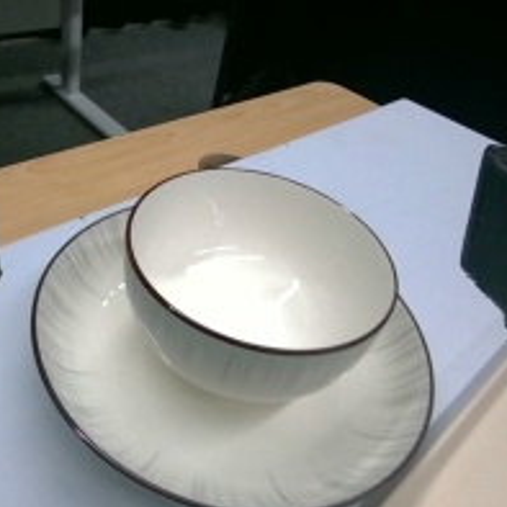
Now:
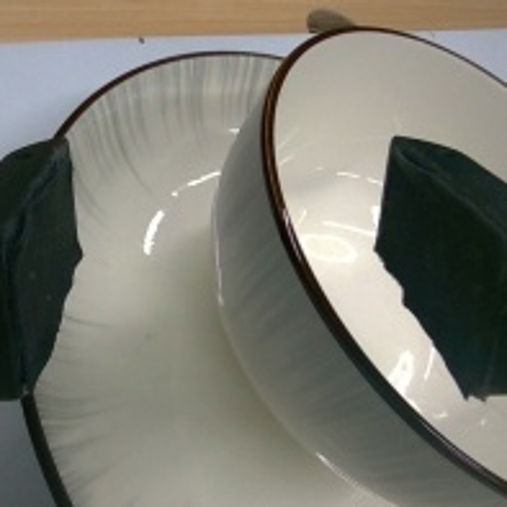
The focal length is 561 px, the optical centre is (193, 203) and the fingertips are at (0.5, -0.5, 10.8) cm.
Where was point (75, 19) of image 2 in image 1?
[40, 219]
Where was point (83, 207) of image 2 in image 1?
[64, 314]
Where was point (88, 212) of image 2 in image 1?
[67, 316]
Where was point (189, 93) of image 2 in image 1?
[112, 238]
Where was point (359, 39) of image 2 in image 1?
[179, 180]
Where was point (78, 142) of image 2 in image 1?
[52, 281]
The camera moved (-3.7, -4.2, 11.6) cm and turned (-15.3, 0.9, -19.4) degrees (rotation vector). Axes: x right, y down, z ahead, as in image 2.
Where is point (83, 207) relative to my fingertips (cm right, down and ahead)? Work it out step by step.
In image 1: (64, 314)
Lens distortion: small
Corrected for the turn = (64, 314) rotated by (15.3, -0.9, 19.4) degrees = (51, 115)
Parallax in y = 115 - 207 = -92 px
Pixels from centre = 115 - 203 = -88 px
Depth = (focal length * move down - pixels from centre * move ahead) / parallax = (561 * (-4.2) - (-88) * 11.6) / (-92) = (-2356.2 - (-1020.8)) / (-92) = -1335.4 / (-92) = 14.5 cm
Right of the camera = (x - centre x) * depth / focal length = (83 - 193) * 14.5 / 561 = -2.8 cm
Down from the camera = (y - centre y) * depth / focal length = (207 - 203) * 14.5 / 561 = 0.1 cm
From the fingertips = (right, down, depth) - fingertips = (-2.8, 0.1, 14.5) - (0.5, -0.5, 10.8) = (-3.3, 0.6, 3.7) cm
Between the fingers? no
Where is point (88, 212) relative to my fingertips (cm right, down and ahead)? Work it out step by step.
In image 1: (67, 316)
Lens distortion: small
Corrected for the turn = (67, 316) rotated by (15.3, -0.9, 19.4) degrees = (54, 118)
Parallax in y = 118 - 212 = -94 px
Pixels from centre = 118 - 203 = -85 px
Depth = (focal length * move down - pixels from centre * move ahead) / parallax = (561 * (-4.2) - (-85) * 11.6) / (-94) = (-2356.2 - (-986)) / (-94) = -1370.2 / (-94) = 14.6 cm
Right of the camera = (x - centre x) * depth / focal length = (88 - 193) * 14.6 / 561 = -2.7 cm
Down from the camera = (y - centre y) * depth / focal length = (212 - 203) * 14.6 / 561 = 0.2 cm
From the fingertips = (right, down, depth) - fingertips = (-2.7, 0.2, 14.6) - (0.5, -0.5, 10.8) = (-3.2, 0.7, 3.8) cm
Between the fingers? no
